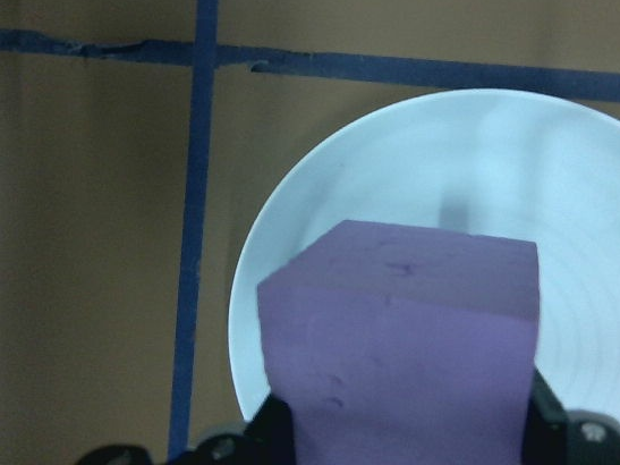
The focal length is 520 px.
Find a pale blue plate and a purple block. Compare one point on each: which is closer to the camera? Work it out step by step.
Pale blue plate: at (589, 296), depth ≈ 18.9 cm
Purple block: at (399, 346), depth ≈ 12.3 cm
Comparison: 12.3 < 18.9
Closer to the camera: purple block
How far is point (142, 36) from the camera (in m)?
0.225
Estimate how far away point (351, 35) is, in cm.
20.3
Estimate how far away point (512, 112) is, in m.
0.179
